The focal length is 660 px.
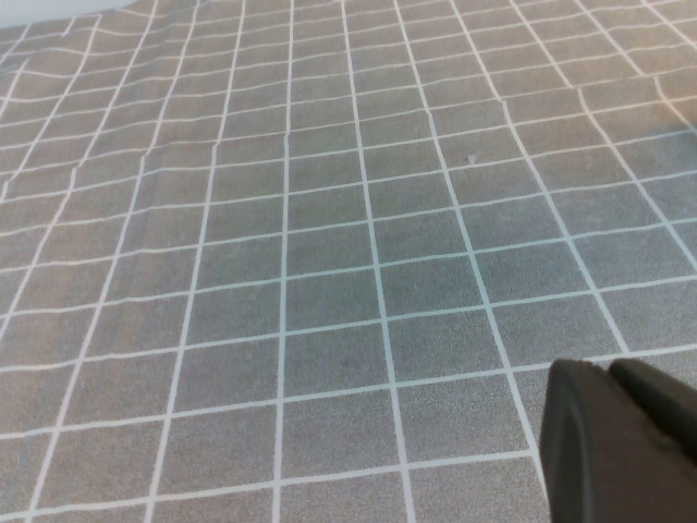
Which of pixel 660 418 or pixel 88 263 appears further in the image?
pixel 88 263

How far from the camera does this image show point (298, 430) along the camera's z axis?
0.271 meters

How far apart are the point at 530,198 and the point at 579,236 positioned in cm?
4.0

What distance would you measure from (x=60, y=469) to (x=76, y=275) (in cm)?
12.7

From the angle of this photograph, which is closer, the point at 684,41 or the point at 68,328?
the point at 68,328

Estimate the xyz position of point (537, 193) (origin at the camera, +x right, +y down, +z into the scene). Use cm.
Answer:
(10.8, -4.3, 36.9)

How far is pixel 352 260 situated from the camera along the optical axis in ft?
1.134

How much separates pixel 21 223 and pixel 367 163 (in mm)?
218

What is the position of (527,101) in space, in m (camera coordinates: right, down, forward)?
(0.123, -0.114, 0.445)

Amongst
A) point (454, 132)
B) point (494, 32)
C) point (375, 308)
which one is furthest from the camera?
point (494, 32)

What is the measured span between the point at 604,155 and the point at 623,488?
0.350m

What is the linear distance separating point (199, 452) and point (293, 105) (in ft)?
0.956

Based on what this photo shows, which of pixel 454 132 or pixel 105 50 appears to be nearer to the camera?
pixel 454 132

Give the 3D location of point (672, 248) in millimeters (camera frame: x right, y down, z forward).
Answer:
(160, -10, 324)

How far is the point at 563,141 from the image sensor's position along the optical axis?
0.405 metres

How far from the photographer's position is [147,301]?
34.2 cm

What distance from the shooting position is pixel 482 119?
0.436 m

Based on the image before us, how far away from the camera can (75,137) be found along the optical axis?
0.486 meters

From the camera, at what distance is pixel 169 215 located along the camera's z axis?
1.306ft

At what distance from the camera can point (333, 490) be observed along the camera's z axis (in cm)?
24.9

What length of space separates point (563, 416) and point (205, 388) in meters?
0.217

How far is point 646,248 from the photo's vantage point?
1.069 ft

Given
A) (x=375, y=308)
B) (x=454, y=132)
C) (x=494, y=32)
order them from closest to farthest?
(x=375, y=308) → (x=454, y=132) → (x=494, y=32)
